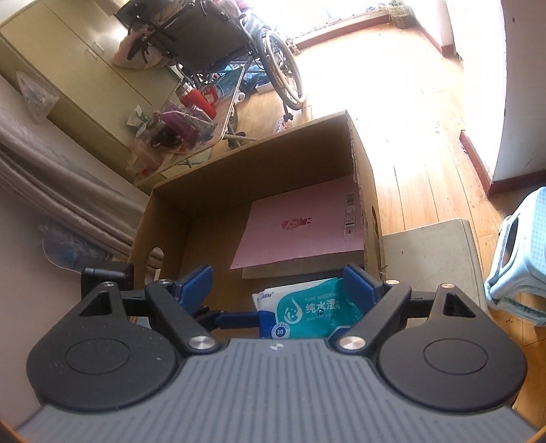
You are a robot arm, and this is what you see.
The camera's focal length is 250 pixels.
So how far away from us is the point at (278, 236) in this picture?
Answer: 35 cm
Distance from the point at (404, 131) to the point at (278, 236)?
Answer: 105 cm
Say whether the point at (129, 123) is located less than 54 cm from the camera that shot this. Answer yes or no.
Answer: No
How far from the camera would you say the point at (407, 72) is?
Answer: 126 cm
